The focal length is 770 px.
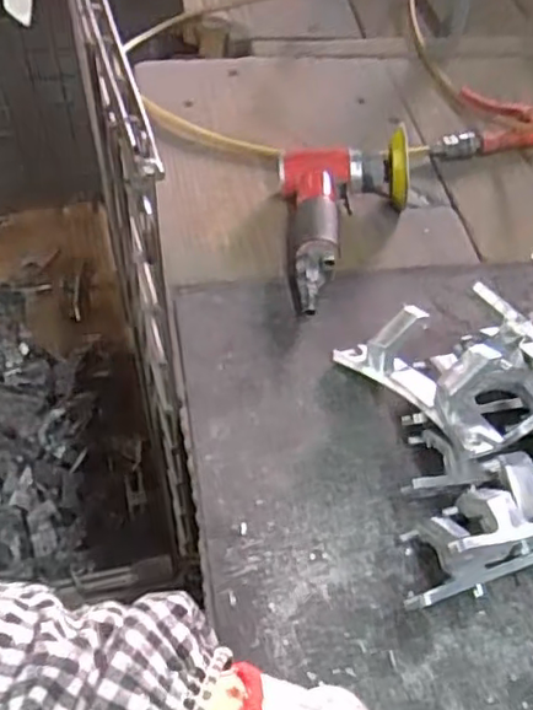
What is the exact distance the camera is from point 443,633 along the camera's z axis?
1.424ft

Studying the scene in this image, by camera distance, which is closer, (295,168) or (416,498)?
(416,498)

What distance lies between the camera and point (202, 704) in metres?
0.266

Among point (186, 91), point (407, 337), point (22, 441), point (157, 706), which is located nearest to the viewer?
point (157, 706)

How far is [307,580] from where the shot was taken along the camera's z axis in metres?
0.461

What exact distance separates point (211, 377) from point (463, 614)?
24.2 centimetres

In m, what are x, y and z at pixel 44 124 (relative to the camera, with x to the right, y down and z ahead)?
(-0.374, -0.389, 1.355)

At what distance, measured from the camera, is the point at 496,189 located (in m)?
0.736

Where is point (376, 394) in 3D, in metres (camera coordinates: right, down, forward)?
(0.080, 0.029, 0.555)

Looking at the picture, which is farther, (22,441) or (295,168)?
(22,441)

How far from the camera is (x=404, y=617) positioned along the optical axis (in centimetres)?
44.1

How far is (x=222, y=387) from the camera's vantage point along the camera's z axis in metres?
0.562

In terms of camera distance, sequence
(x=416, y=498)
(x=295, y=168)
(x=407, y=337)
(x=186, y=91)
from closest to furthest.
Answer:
1. (x=416, y=498)
2. (x=407, y=337)
3. (x=295, y=168)
4. (x=186, y=91)

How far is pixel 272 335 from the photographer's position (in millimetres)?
586

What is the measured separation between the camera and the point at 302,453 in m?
0.521

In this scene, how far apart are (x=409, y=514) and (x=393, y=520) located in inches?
0.45

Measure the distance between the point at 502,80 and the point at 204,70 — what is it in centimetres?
33.6

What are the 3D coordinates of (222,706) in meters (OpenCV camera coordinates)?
(-0.015, 0.126, 0.271)

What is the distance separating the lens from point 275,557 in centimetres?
47.2

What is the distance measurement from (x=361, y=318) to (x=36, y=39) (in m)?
0.918

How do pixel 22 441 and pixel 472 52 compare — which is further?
pixel 22 441

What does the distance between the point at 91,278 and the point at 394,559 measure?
1045mm

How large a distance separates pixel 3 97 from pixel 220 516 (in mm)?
1069
